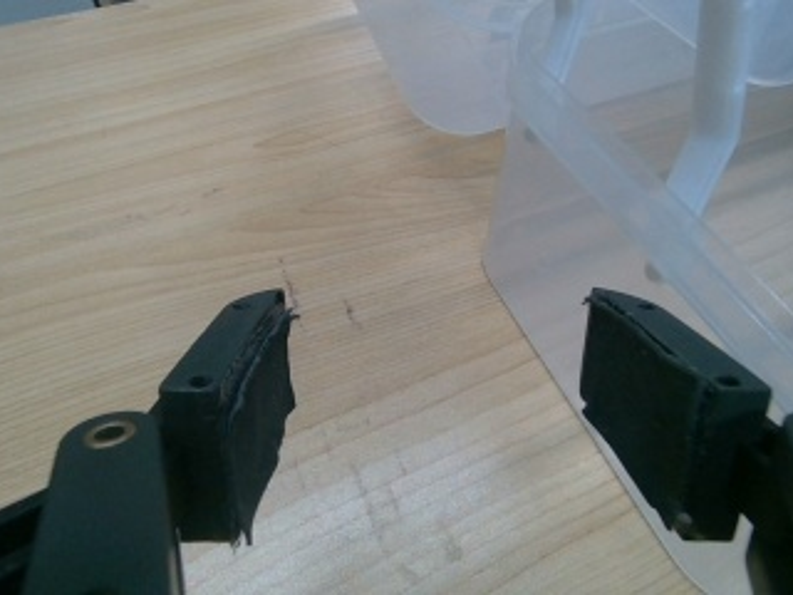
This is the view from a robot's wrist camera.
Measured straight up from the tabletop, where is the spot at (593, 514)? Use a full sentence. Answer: Measured up from the tabletop, the spot at (593, 514) is at 0.000 meters.
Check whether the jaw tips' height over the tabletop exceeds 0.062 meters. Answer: yes
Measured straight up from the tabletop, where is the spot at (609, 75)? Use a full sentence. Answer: The spot at (609, 75) is 0.095 meters above the tabletop.
